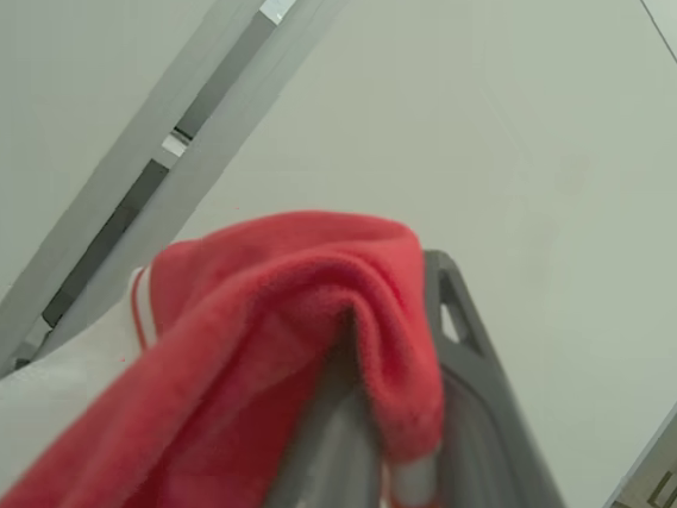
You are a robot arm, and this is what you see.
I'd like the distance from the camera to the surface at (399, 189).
24.4 inches
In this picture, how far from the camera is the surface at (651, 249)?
33.0 inches
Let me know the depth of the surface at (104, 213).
20.5 inches
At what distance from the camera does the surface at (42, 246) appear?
20.2 inches
